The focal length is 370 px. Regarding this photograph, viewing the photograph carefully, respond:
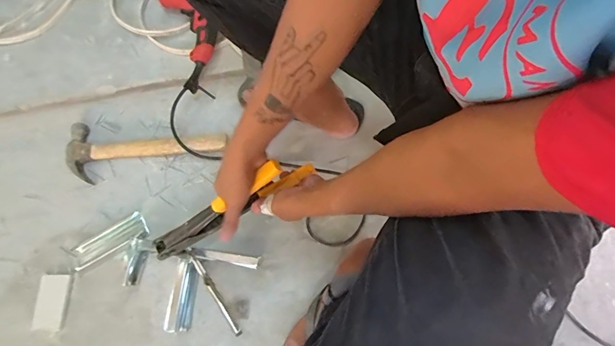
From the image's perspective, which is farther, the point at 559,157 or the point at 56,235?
the point at 56,235

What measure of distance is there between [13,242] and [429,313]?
798 millimetres

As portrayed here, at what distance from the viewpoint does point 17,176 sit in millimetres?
753

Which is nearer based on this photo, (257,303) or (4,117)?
(257,303)

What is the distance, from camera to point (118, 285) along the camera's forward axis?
2.229 feet

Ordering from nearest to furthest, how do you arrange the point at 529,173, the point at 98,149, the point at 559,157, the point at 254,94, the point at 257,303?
the point at 559,157 < the point at 529,173 < the point at 254,94 < the point at 257,303 < the point at 98,149

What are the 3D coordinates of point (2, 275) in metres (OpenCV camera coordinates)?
(-0.566, 0.190, 0.695)

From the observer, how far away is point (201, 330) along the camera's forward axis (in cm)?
65.6

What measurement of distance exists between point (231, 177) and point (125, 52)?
0.484 m

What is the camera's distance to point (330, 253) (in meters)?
0.693

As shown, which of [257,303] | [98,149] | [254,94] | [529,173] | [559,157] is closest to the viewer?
[559,157]

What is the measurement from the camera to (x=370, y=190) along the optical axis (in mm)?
377

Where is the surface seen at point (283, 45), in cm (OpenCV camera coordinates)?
(-2.6, -13.6, 40.1)

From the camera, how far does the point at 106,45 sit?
79.4 cm

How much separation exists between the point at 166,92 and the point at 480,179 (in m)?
0.695

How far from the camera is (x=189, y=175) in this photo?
733mm

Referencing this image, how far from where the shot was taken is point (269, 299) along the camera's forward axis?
0.674m

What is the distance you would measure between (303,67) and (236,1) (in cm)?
14.1

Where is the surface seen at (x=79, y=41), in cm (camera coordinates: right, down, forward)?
(-48.3, -27.8, 79.1)

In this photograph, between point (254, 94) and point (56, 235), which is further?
point (56, 235)

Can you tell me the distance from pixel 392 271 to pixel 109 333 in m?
0.586

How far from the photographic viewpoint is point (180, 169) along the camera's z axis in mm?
741

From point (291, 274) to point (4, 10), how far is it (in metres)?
0.844
